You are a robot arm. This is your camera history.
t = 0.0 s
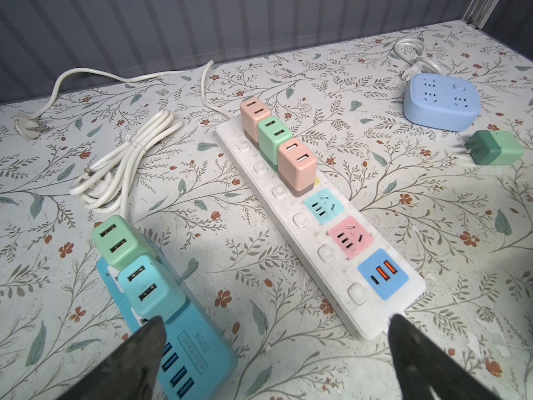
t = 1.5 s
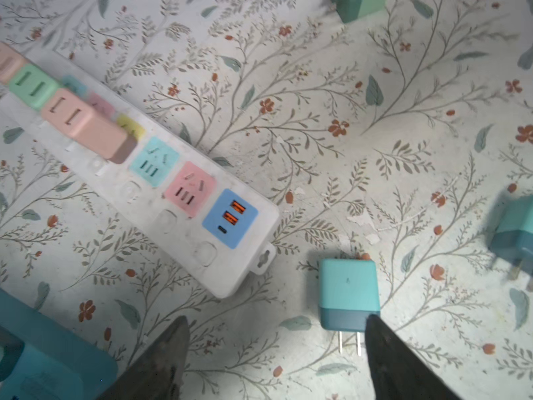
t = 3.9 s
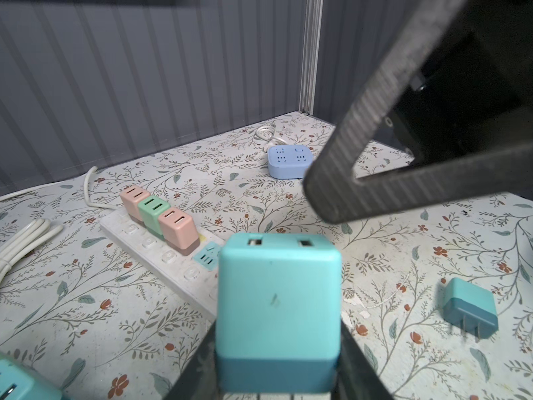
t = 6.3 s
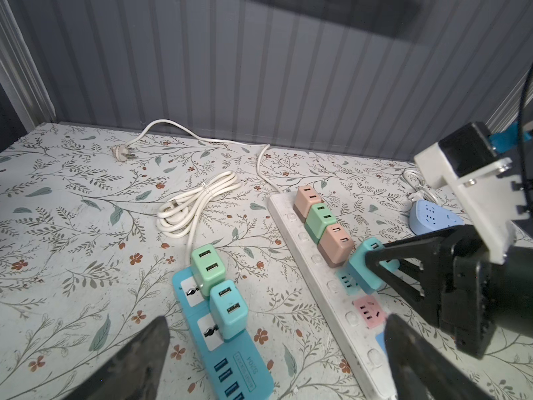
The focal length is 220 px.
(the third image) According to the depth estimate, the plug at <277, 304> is 7.0 cm from the camera.
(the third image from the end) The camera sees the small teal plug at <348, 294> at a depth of 15.6 cm.
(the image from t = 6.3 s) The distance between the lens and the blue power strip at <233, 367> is 22.2 cm.
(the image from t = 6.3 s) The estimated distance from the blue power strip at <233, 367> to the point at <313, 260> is 16.1 cm.
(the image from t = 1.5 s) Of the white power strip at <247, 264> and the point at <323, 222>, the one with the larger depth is the point at <323, 222>.
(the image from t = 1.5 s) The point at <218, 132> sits 23.2 cm from the camera.
